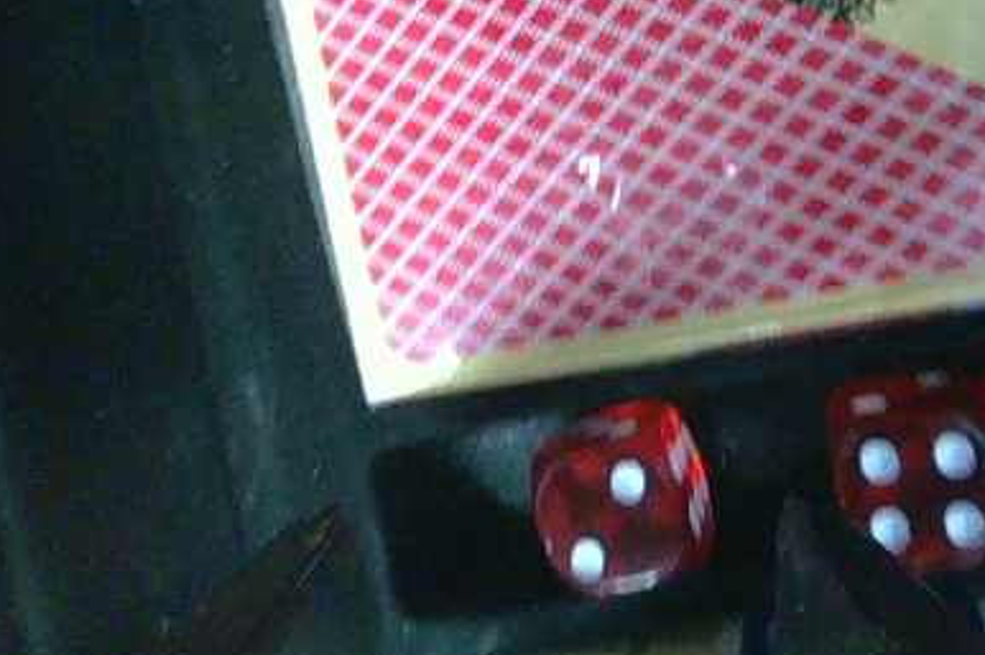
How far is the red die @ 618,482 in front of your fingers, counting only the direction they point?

Something like 0.8 centimetres.

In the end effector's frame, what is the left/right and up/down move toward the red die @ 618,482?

You'd go 0.5 centimetres to the right and 0.2 centimetres up.

